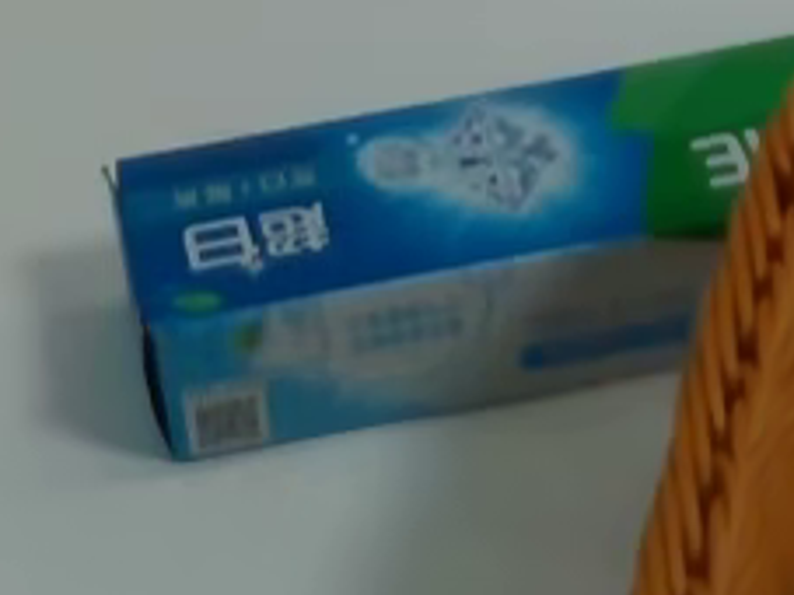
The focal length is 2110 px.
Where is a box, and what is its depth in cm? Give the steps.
Location: (480, 250)
Edges: (606, 70), (661, 366)
Size in the image = √((661 - 606)² + (366 - 70)²) = 301 px
Real size ≈ 6.9 cm
Depth = focal length × real size / size in the image = 2110 × 6.9 / 301 = 48.4 cm
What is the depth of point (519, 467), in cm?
47.3
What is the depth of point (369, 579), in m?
0.452
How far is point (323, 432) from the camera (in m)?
0.476
